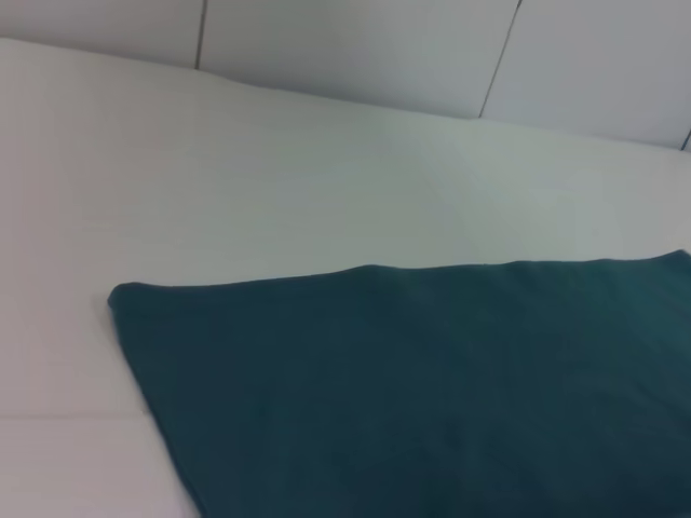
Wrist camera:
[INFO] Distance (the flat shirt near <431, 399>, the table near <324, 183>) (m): 0.281
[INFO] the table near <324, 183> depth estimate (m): 0.591
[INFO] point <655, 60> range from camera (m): 0.936
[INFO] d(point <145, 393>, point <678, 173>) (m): 0.835
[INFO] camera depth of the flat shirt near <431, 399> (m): 0.360
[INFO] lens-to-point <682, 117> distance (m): 1.006
